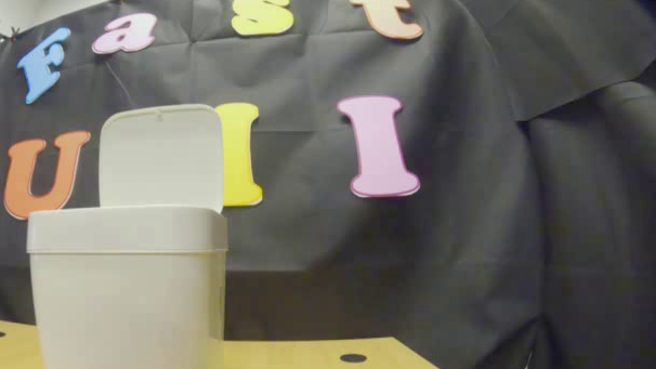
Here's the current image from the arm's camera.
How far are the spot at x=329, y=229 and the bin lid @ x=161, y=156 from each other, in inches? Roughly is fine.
17

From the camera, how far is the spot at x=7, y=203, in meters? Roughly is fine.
0.71

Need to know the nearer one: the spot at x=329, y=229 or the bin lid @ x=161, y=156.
bin lid @ x=161, y=156

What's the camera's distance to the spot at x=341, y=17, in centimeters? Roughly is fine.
97

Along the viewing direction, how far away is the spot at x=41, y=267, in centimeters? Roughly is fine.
23

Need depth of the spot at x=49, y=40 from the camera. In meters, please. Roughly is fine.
0.91

